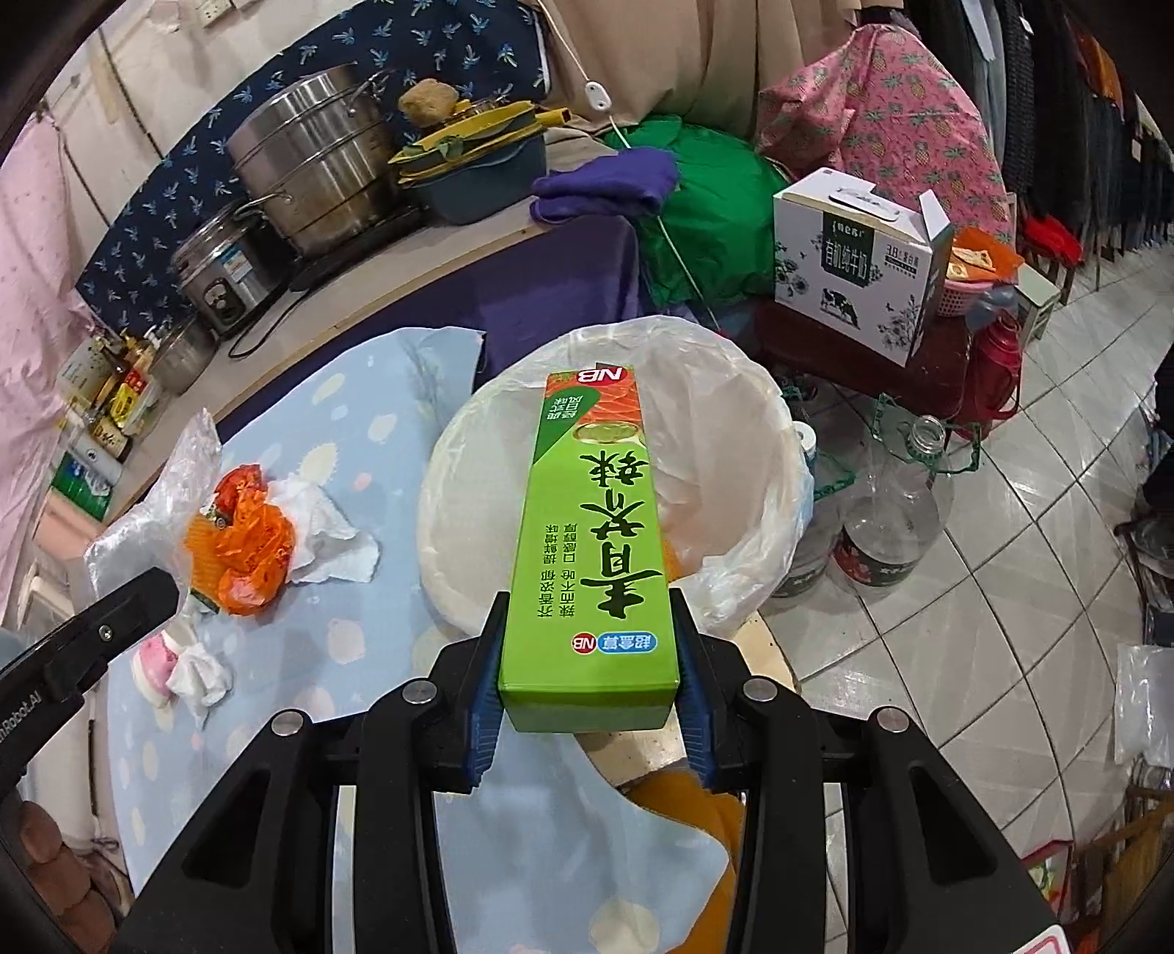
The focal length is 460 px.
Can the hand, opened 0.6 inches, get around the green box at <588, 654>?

No

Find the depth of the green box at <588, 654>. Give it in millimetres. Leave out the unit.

93

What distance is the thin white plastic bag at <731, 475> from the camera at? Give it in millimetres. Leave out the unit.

346

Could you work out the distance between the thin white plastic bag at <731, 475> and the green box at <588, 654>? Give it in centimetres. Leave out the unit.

28.1

